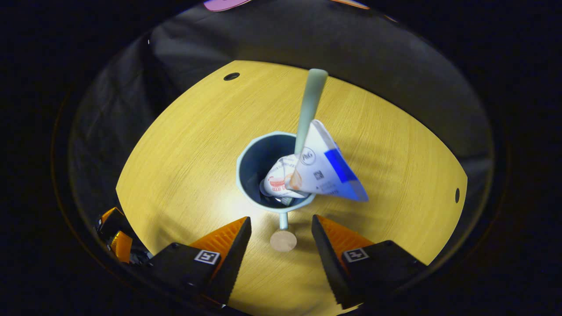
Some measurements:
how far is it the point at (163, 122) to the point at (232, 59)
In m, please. Approximately 0.405 m
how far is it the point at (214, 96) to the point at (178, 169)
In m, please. Approximately 0.269 m
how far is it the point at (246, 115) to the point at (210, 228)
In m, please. Approximately 0.285 m
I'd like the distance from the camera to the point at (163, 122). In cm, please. Approximately 34.9 cm
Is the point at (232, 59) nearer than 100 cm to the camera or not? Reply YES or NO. YES
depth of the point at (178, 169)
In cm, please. Approximately 27.1 cm
